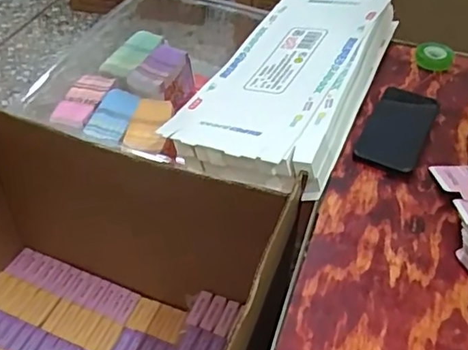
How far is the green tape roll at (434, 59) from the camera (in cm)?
84.8
